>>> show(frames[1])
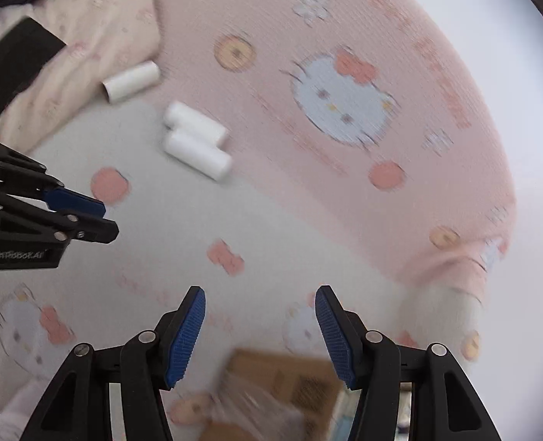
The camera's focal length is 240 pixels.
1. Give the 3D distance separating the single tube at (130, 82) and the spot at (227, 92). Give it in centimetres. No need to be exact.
15 cm
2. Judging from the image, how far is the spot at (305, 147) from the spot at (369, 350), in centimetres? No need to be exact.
40 cm
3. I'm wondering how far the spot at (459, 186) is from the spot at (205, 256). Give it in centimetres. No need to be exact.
44 cm
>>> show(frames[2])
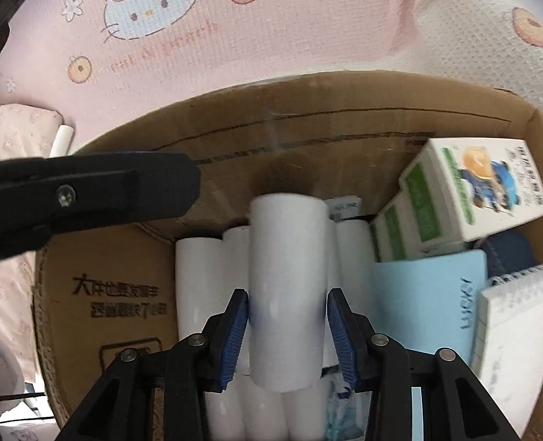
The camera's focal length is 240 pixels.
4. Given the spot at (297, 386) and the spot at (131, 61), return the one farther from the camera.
The spot at (131, 61)
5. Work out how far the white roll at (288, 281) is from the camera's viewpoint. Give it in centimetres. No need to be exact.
10 cm
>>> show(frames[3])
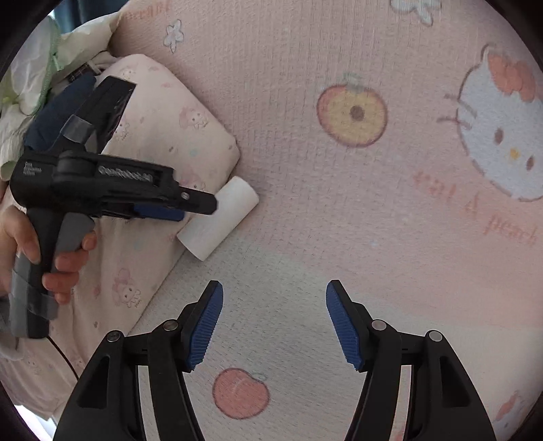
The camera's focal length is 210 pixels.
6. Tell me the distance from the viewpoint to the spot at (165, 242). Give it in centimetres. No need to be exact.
22 cm
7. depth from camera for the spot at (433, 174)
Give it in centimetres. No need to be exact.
14 cm
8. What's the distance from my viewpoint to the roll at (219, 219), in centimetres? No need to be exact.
23 cm
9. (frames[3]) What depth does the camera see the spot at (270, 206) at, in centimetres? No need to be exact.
24 cm
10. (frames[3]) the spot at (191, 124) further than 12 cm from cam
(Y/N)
Y
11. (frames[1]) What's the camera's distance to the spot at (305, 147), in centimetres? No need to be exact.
43 cm
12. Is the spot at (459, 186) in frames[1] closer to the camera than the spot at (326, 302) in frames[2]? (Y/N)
N
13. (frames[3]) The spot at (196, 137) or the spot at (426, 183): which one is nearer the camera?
The spot at (426, 183)
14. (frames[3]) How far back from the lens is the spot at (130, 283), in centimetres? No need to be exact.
19 cm
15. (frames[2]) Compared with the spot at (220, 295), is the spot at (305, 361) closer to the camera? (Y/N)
Y
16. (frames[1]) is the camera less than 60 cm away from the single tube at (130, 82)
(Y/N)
Y
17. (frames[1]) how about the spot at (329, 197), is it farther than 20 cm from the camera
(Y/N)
Y
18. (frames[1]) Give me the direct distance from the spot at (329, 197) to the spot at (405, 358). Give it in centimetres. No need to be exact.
37 cm
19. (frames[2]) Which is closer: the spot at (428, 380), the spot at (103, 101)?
The spot at (428, 380)
